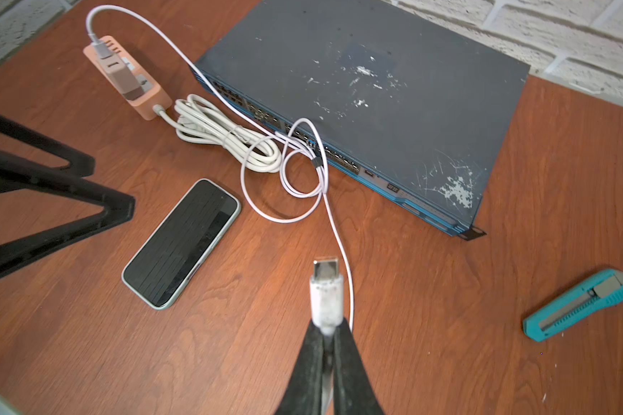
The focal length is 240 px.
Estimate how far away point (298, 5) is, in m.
0.42
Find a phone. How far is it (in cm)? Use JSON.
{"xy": [162, 266], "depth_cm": 29.5}
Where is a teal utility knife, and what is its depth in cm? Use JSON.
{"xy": [610, 285], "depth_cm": 29.9}
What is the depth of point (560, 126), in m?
0.40
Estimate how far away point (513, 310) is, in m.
0.30
